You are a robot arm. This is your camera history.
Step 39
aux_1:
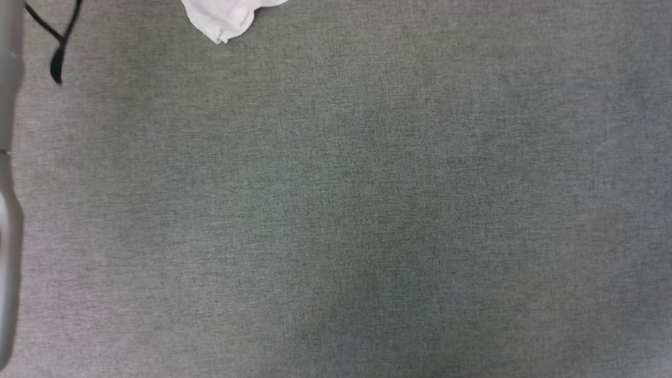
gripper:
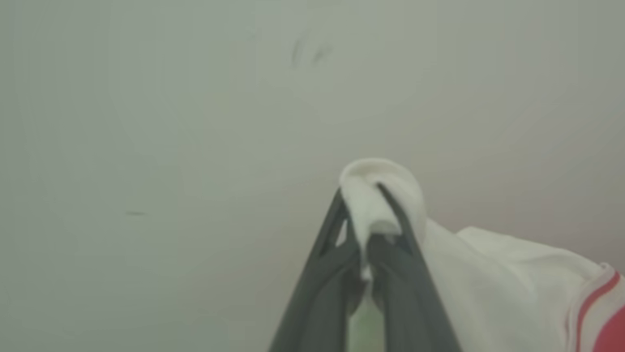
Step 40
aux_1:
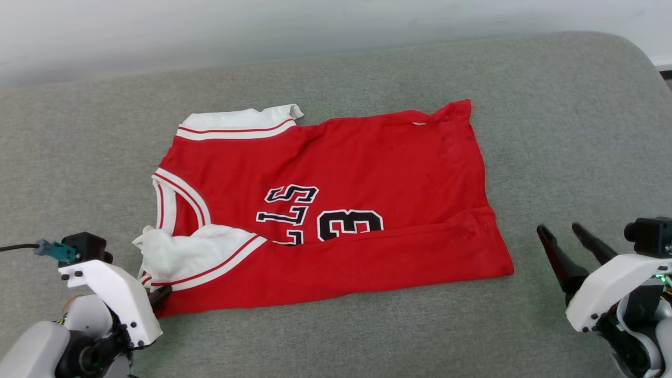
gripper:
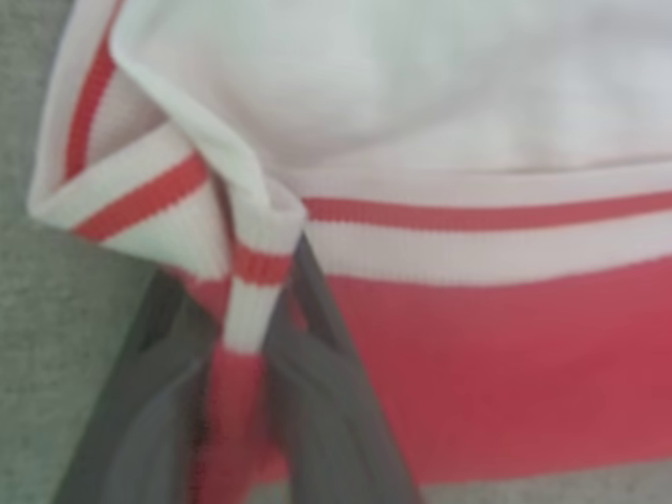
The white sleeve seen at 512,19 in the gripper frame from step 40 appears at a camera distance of 9.5 centimetres.
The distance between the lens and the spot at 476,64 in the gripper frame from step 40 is 9.6 centimetres.
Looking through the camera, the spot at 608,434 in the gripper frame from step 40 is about 13.3 centimetres away.
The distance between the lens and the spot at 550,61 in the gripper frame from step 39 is 21.8 centimetres.
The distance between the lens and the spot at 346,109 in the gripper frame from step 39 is 24.2 centimetres.
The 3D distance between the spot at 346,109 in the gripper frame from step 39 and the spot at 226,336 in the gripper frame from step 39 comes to 20.6 centimetres.
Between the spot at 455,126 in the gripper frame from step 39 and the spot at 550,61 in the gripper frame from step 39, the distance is 6.9 centimetres.
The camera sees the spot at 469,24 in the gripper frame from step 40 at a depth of 9.3 centimetres.
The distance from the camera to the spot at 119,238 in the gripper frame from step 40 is 8.3 centimetres.
